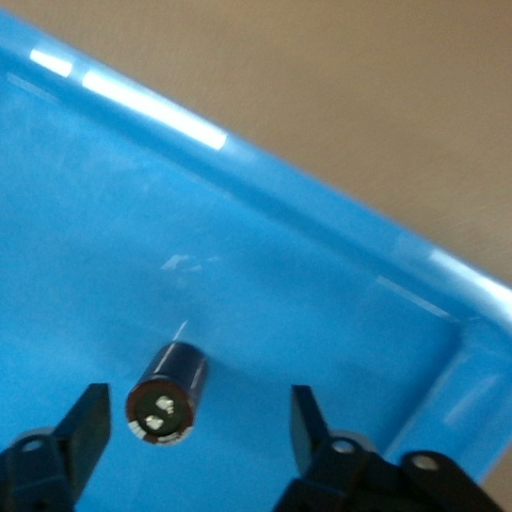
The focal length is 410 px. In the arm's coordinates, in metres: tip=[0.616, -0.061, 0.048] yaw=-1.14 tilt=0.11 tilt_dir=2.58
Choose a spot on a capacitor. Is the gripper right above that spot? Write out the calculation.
Capacitor: at (163, 400)
Where the gripper would land: (205, 395)
Gap right in the picture ≈ -0.014 m
Gap up in the picture ≈ 0.004 m
Picture right, in the arm's axes = (cos(yaw), sin(yaw)) = (cos(-1.14), sin(-1.14)) = (0.418, -0.909)
Picture up, in the arm's axes = (-sin(yaw), cos(yaw)) = (0.909, 0.418)
Move = gap right · picture right + gap up · picture up = -0.014 · (0.418, -0.909) + 0.004 · (0.909, 0.418) = (-0.002, 0.014) m
New position = tip + move = (0.616, -0.061) + (-0.002, 0.014) = (0.614, -0.047) m
Length of the move = √((-0.002)² + 0.014²) = 0.014 m
Lined up (within 0.02 m)? 0.014 < 0.02, so yes
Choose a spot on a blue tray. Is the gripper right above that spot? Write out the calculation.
Blue tray: at (74, 224)
Where the gripper would land: (205, 395)
Gap right in the picture ≈ -0.070 m
Gap up in the picture ≈ 0.075 m
Picture right, in the arm's axes = (cos(yaw), sin(yaw)) = (cos(-1.14), sin(-1.14)) = (0.418, -0.909)
Picture up, in the arm's axes = (-sin(yaw), cos(yaw)) = (0.909, 0.418)
Move = gap right · picture right + gap up · picture up = -0.070 · (0.418, -0.909) + 0.075 · (0.909, 0.418) = (0.039, 0.095) m
New position = tip + move = (0.616, -0.061) + (0.039, 0.095) = (0.655, 0.034) m
Length of the move = √(0.039² + 0.095²) = 0.103 m
Lined up (within 0.02 m)? 0.103 ≥ 0.02, so no
